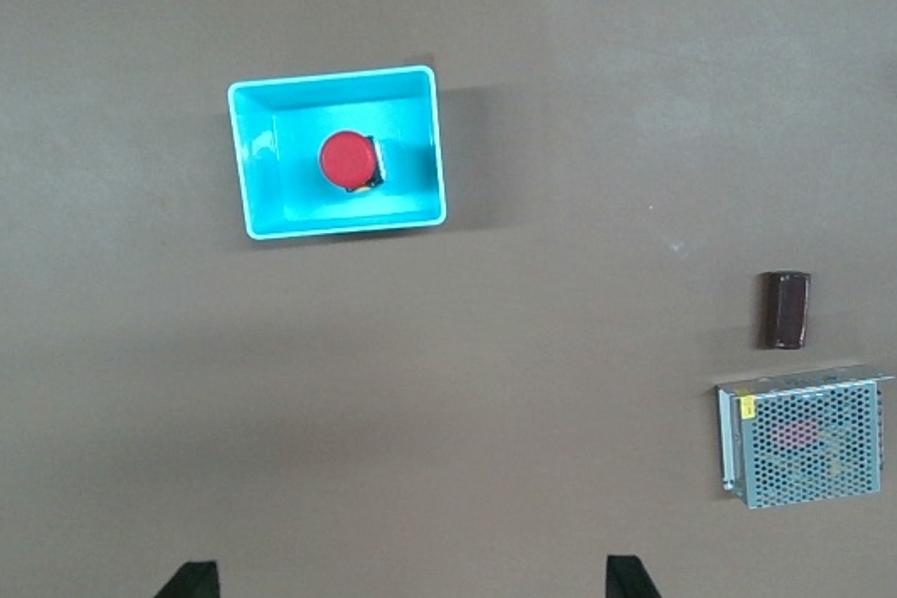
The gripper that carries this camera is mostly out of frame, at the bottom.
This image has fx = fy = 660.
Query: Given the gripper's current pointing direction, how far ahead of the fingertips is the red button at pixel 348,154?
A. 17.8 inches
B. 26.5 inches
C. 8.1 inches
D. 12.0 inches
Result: D
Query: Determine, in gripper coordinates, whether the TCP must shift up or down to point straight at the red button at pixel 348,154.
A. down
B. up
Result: B
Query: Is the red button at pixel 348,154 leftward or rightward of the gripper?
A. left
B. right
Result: A
